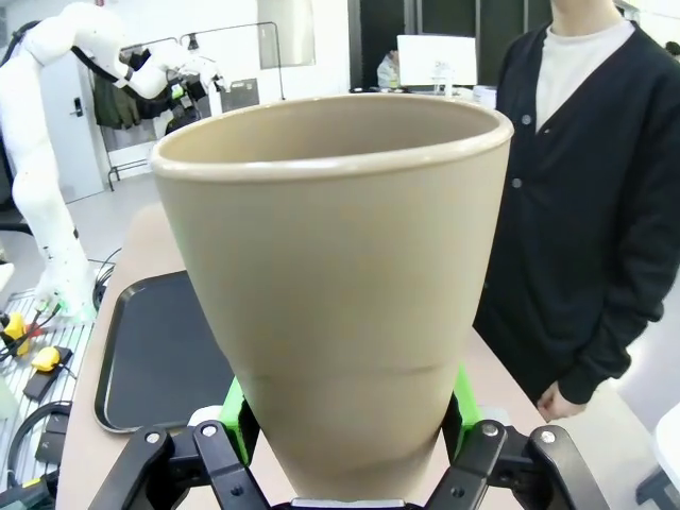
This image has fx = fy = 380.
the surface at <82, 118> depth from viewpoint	123.6 in.
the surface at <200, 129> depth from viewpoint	3.7 in.
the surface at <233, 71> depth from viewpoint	141.7 in.
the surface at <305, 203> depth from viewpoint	2.1 in.
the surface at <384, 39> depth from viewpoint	157.9 in.
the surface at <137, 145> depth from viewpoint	141.4 in.
